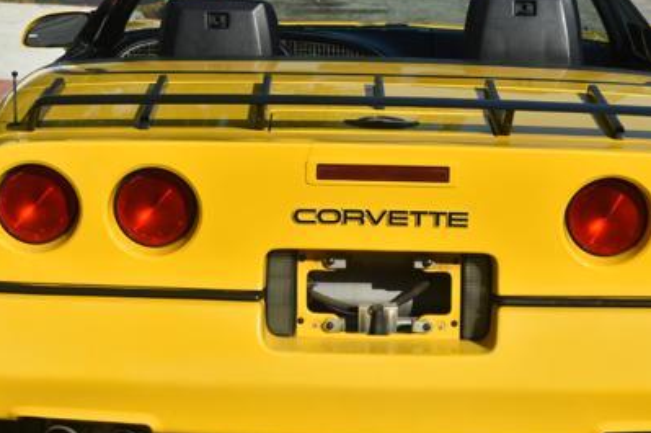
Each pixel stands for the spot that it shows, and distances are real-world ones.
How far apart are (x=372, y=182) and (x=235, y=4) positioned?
139 cm

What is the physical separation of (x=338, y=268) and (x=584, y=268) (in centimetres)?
55

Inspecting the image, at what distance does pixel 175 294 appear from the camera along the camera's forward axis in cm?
383

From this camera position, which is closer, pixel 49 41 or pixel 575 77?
pixel 575 77

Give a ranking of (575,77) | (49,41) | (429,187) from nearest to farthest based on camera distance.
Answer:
(429,187), (575,77), (49,41)

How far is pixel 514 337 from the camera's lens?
12.5 ft

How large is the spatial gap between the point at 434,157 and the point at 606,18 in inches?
74.7

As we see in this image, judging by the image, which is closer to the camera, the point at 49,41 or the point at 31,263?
the point at 31,263

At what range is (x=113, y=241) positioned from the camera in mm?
3856

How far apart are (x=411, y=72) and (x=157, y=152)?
107cm

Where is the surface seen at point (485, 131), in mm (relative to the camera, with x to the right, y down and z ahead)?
(365, -194, 3983)

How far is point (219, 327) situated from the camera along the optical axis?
382 centimetres

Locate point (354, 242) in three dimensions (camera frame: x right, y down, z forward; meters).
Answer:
(0.06, 0.06, 3.82)

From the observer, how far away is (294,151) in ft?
12.6

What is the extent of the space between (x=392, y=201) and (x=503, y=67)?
1156 mm

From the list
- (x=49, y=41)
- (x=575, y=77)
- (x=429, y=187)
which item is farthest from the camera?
(x=49, y=41)

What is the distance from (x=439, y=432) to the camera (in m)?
3.87

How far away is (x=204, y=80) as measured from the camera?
4483 millimetres

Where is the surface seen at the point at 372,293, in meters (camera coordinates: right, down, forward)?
(0.11, 0.17, 3.93)

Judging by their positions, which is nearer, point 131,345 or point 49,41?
point 131,345

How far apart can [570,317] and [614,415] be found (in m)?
0.26

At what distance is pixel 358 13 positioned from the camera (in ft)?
48.0

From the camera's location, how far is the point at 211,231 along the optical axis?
385 centimetres
